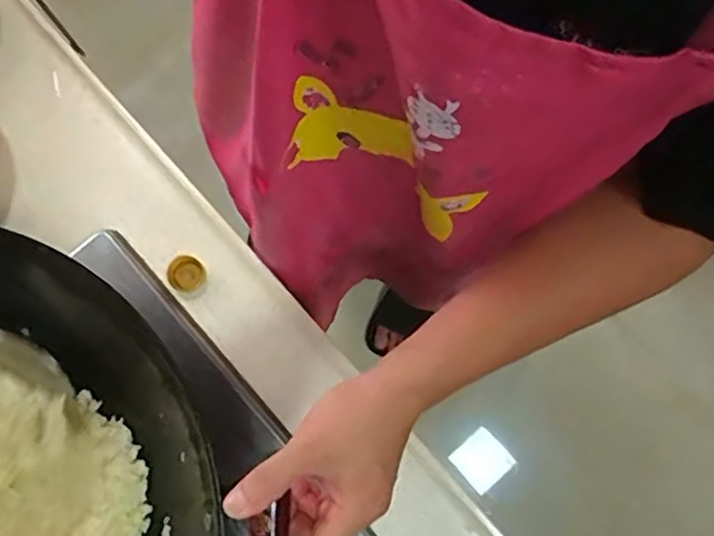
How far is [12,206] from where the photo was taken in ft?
2.20

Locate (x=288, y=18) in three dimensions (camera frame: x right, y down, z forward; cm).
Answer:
(-3.5, -12.8, 33.9)

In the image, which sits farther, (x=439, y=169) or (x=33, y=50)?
(x=33, y=50)

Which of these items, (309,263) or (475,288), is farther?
(309,263)

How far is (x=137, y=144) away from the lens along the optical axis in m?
0.69

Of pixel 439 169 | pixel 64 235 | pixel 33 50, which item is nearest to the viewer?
pixel 439 169

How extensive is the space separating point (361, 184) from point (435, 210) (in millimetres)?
80

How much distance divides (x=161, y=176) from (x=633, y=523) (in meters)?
1.86

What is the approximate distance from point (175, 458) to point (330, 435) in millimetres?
165

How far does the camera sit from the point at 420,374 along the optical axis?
42.4 centimetres

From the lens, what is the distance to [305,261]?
2.153 feet

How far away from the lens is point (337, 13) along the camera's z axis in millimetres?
330

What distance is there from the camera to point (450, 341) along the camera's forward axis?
43.1 cm

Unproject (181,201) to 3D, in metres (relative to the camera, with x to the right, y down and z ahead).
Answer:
(-0.181, -0.069, 0.681)

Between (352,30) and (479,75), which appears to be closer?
(479,75)

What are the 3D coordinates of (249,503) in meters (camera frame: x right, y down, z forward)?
(-0.066, 0.144, 0.400)

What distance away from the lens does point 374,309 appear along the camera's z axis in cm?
148.9

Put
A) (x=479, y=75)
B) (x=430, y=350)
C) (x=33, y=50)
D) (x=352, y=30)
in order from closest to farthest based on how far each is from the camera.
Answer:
1. (x=479, y=75)
2. (x=352, y=30)
3. (x=430, y=350)
4. (x=33, y=50)

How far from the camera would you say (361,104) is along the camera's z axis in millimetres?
406

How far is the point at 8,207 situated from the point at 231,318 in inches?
10.08

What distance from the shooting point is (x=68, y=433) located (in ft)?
1.62

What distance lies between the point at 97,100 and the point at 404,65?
0.51m

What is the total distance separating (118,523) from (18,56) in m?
0.51
